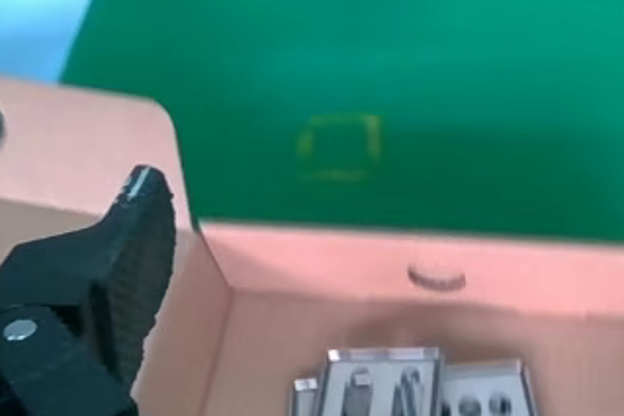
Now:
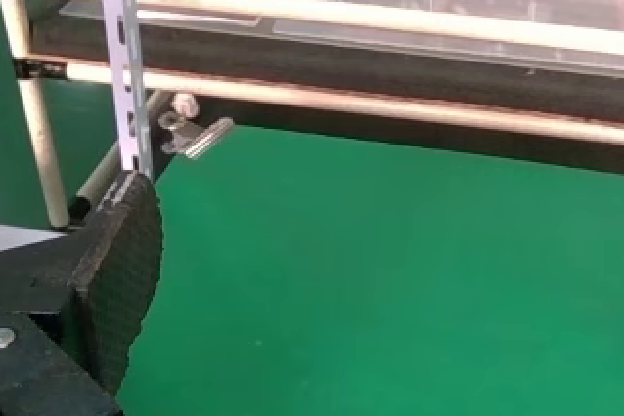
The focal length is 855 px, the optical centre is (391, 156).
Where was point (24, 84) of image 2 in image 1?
out of view
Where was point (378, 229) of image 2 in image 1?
out of view
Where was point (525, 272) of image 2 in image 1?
out of view
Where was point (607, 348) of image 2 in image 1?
out of view
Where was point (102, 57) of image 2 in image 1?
out of view
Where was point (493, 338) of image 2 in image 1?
out of view
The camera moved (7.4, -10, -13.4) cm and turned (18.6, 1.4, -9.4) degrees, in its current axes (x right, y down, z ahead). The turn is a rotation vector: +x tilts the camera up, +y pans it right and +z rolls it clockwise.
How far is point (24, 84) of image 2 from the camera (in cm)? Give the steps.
In image 1: out of view, so can't triangulate
Depth ≈ 109.7 cm
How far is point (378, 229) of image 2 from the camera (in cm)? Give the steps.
In image 1: out of view, so can't triangulate
Depth ≈ 74.3 cm
